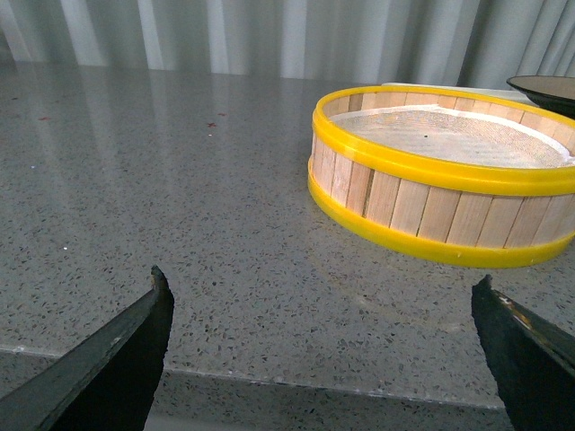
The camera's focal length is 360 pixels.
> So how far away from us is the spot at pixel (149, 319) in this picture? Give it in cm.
Around 8.2 cm.
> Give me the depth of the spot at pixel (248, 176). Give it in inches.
Around 13.1 in.
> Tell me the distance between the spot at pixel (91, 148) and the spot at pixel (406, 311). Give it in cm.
Around 35.0 cm.
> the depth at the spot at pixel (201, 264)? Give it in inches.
Around 8.7 in.
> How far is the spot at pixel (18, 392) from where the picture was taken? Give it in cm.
Around 6.1 cm.
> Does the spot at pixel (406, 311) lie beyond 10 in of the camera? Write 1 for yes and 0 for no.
0
